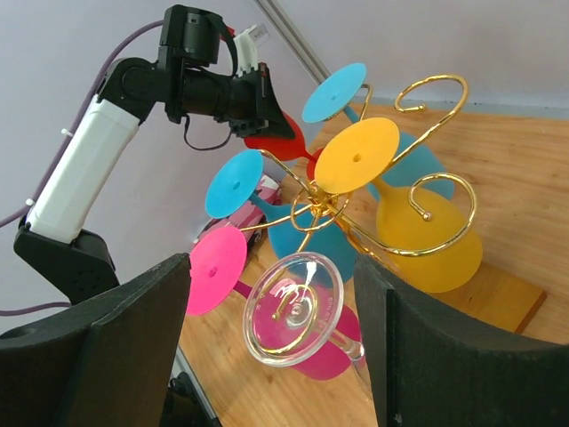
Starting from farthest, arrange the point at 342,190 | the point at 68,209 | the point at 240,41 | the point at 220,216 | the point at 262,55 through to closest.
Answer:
1. the point at 262,55
2. the point at 240,41
3. the point at 68,209
4. the point at 220,216
5. the point at 342,190

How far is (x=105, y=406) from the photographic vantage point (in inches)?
3.13

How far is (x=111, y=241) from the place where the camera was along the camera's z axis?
33.08 inches

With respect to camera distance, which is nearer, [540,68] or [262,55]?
[540,68]

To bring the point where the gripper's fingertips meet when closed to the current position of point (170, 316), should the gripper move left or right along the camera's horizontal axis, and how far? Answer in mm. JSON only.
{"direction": "left", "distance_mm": 32}

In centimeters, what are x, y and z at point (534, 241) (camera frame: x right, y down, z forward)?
(32.5, 3.6, 49.1)

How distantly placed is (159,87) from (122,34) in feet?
1.242

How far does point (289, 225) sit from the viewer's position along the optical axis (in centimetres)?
38.8

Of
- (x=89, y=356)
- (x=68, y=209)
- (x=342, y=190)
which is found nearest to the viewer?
(x=89, y=356)

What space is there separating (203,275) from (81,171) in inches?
10.00

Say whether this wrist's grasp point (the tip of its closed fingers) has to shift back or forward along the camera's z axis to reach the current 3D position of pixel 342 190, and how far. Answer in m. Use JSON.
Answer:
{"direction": "forward", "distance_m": 0.133}

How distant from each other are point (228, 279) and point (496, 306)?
35.6 centimetres

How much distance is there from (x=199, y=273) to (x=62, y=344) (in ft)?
0.797

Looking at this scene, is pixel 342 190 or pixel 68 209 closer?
pixel 342 190

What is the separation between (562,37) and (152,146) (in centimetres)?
73.8

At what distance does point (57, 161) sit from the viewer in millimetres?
479

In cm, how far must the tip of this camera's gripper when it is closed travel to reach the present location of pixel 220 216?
19.6

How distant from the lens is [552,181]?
0.520m

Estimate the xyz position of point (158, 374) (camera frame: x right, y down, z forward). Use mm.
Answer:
(-37, 47, 112)

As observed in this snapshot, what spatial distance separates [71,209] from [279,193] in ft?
1.602

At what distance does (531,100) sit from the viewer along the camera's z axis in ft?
2.033

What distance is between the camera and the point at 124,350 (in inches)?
3.50

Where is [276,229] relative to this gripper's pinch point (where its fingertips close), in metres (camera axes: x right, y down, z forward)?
(-0.003, -0.002, 0.246)

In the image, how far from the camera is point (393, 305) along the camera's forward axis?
0.307 feet

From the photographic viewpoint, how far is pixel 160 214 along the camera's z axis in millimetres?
880

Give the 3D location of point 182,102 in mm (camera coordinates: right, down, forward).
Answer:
(-128, -140, 480)
